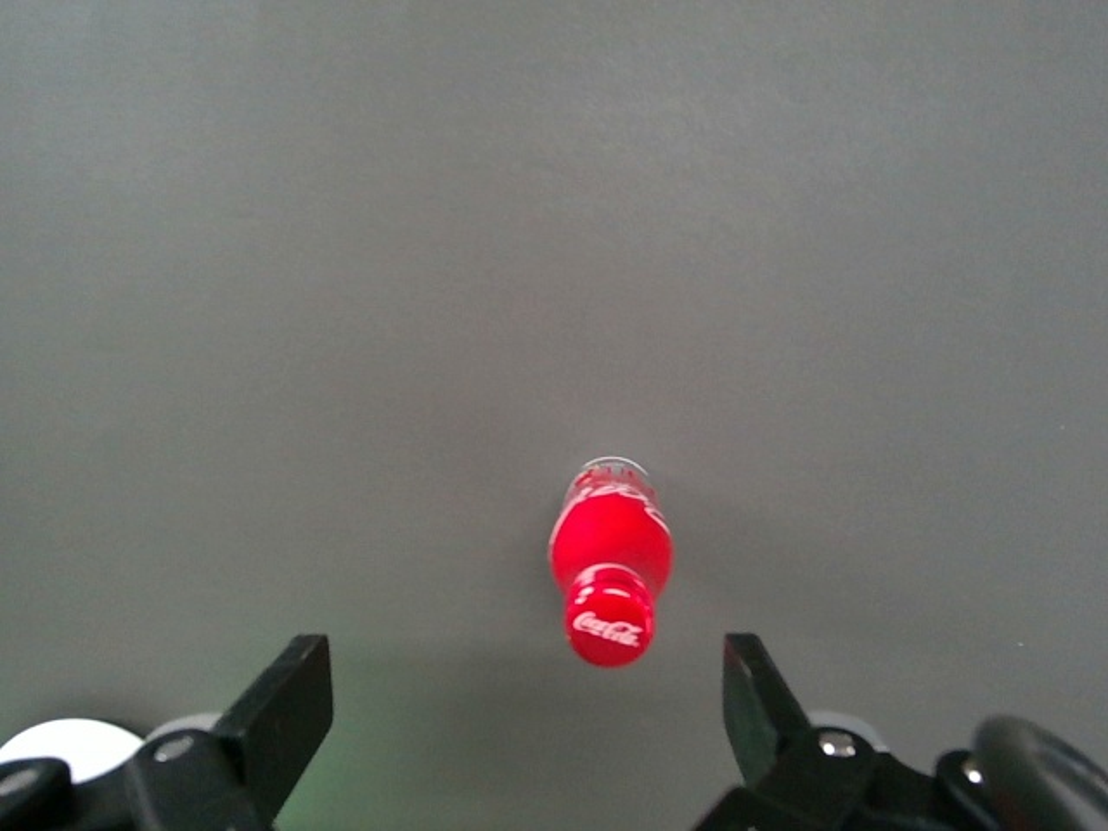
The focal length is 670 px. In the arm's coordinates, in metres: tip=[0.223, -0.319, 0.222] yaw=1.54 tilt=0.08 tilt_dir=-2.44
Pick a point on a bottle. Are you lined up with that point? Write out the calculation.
Bottle: at (610, 541)
Going straight down, the gripper lands at: (557, 522)
Gap right in the image ≈ 0.022 m
Gap up in the image ≈ 0.000 m
Image right, in the arm's axes = (cos(yaw), sin(yaw)) = (cos(1.54), sin(1.54)) = (0.031, 1.000)
Image up, in the arm's axes = (-sin(yaw), cos(yaw)) = (-1.000, 0.031)
Move = gap right × image right + gap up × image up = 0.022 × (0.031, 1.000) + 0.000 × (-1.000, 0.031) = (0.001, 0.022) m
Goal = tip + move = (0.223, -0.319) + (0.001, 0.022) = (0.224, -0.297) m
Length of the move = √(0.001² + 0.022²) = 0.022 m
Lined up (within 0.02 m)? 0.022 ≥ 0.02, so no
